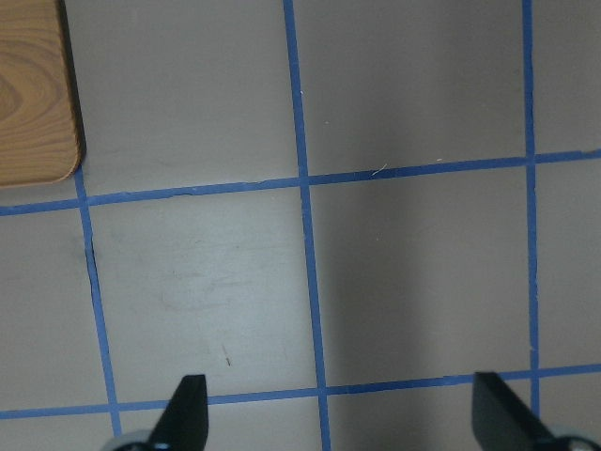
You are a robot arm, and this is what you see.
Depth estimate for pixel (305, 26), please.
I'd estimate 44.7 cm.
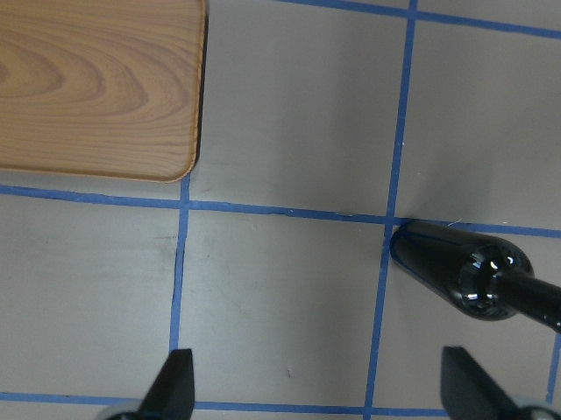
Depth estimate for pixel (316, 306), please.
I'd estimate 48.7 cm.
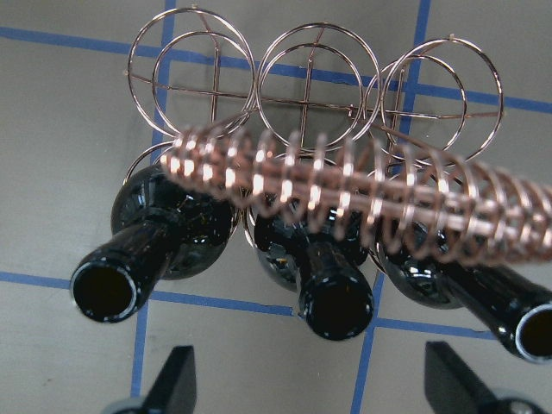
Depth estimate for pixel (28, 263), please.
I'd estimate 40.4 cm.
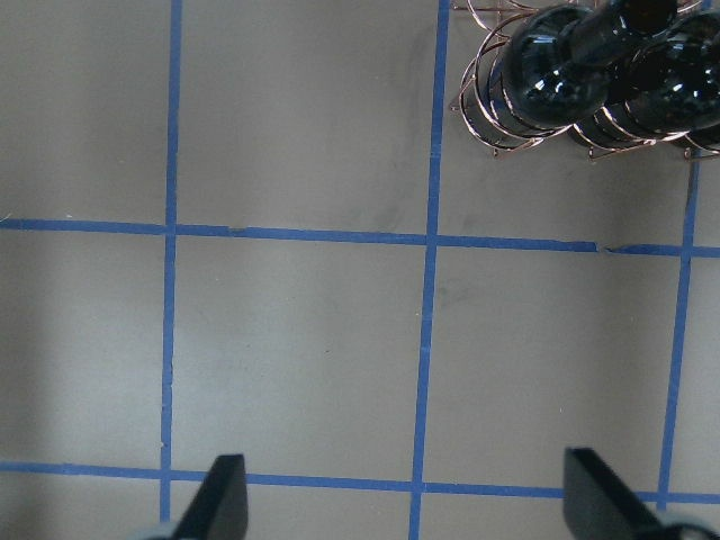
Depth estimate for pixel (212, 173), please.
I'd estimate 48.2 cm.
